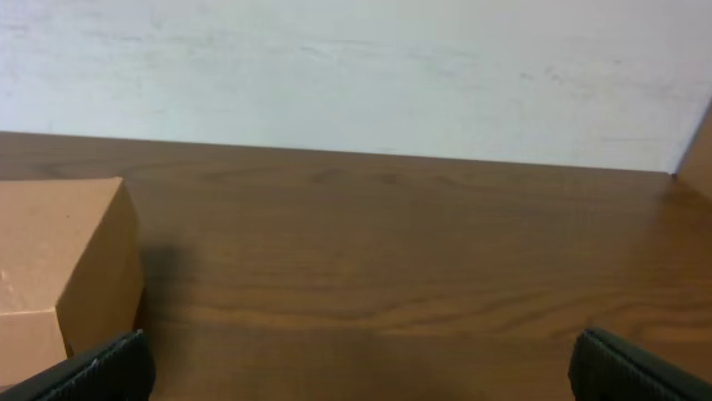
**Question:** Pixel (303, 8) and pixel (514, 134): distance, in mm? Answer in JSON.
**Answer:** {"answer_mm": 347}

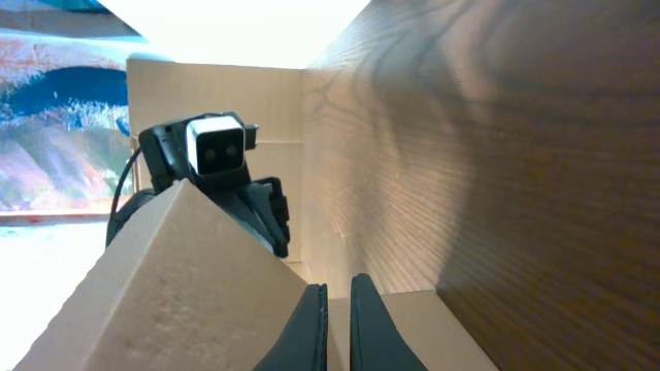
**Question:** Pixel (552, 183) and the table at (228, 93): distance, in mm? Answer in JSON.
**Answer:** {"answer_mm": 921}

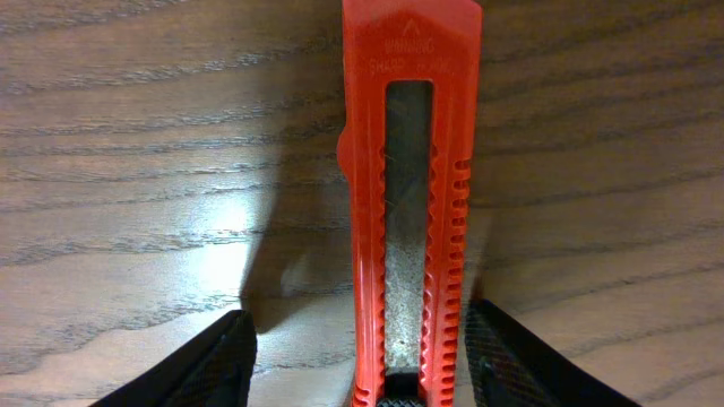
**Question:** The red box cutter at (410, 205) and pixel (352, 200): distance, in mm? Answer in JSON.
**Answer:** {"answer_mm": 13}

